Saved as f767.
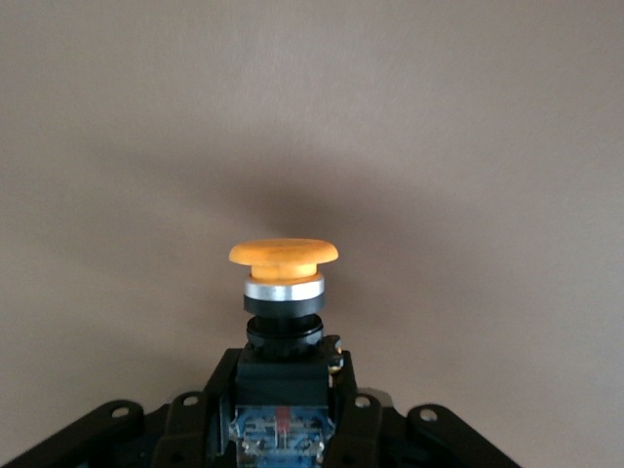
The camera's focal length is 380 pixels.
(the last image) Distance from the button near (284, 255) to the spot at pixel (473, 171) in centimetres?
15.3 cm

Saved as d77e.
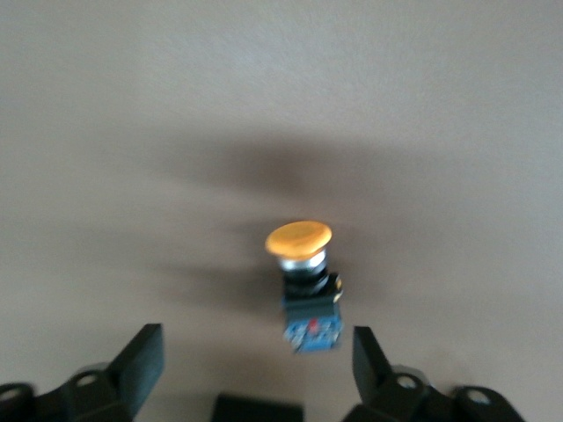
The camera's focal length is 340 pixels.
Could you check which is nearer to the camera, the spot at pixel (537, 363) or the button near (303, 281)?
The button near (303, 281)

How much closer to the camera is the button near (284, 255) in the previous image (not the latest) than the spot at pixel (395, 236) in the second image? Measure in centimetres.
9.0 cm

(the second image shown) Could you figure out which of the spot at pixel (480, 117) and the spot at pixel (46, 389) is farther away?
The spot at pixel (46, 389)

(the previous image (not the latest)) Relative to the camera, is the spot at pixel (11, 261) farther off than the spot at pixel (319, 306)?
Yes

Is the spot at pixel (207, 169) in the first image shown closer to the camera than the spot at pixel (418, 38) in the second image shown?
No

